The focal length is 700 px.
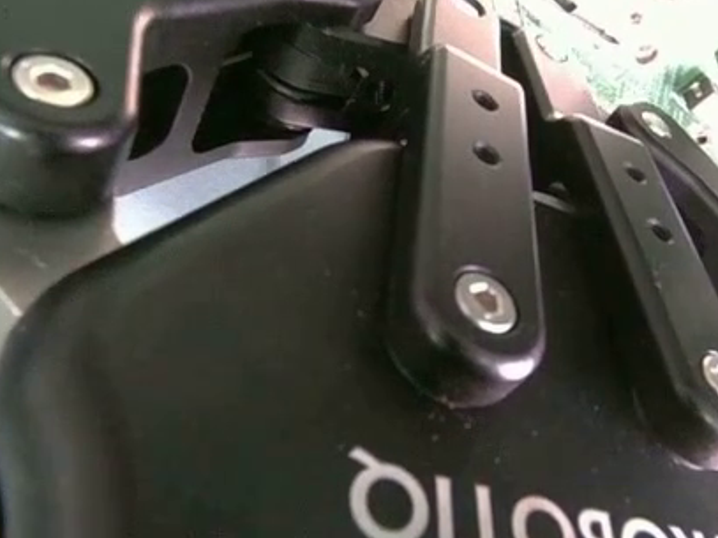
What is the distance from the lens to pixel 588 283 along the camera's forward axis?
0.09 meters

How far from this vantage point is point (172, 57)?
0.325ft

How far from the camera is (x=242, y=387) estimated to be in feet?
0.21

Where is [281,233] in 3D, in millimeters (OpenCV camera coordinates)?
(-8, -4, 79)

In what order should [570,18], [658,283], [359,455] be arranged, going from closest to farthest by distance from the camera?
[359,455]
[658,283]
[570,18]

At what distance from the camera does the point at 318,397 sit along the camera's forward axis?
0.07 metres

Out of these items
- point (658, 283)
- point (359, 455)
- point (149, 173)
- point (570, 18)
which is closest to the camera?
point (359, 455)

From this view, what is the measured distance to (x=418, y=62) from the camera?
0.11 metres

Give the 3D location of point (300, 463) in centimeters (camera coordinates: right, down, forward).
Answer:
(-0.5, 1.7, 6.1)

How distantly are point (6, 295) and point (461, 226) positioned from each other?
0.158 ft

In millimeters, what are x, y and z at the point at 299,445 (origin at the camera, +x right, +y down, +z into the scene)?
(-5, 15, 62)

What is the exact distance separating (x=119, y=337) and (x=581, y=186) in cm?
7.1

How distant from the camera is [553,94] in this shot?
12.3 centimetres

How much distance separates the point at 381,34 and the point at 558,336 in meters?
0.07

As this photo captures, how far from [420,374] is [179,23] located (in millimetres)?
59

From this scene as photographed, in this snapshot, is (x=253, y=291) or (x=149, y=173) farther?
(x=149, y=173)

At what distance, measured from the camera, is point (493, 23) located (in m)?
0.13

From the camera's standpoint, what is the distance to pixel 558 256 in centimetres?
9.6

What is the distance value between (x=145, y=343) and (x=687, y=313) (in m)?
0.06

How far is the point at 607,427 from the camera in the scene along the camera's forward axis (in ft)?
0.25

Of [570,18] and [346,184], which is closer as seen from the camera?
[346,184]

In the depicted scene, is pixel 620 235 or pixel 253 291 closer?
pixel 253 291

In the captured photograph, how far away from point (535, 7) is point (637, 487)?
0.11 meters
